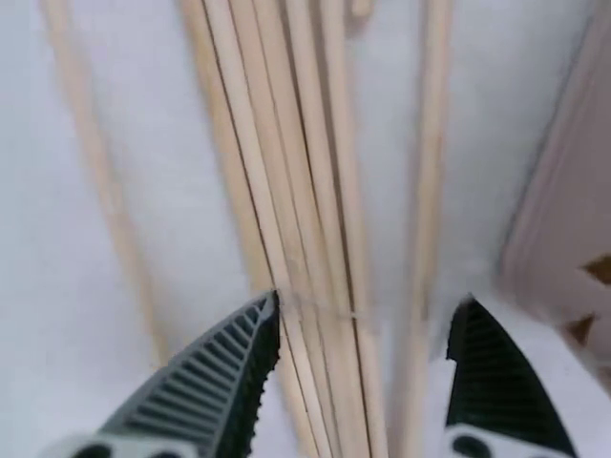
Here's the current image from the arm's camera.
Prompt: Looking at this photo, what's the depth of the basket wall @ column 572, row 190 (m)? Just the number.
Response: 0.110

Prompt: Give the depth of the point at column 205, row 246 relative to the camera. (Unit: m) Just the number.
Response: 0.129

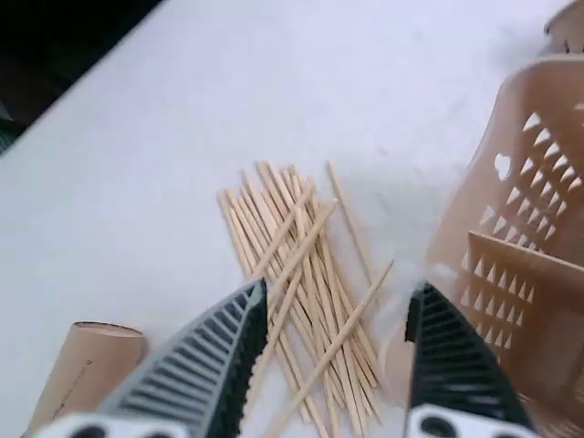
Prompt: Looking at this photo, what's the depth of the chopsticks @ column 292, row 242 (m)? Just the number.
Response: 0.312

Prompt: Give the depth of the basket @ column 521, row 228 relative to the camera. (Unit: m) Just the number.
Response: 0.231

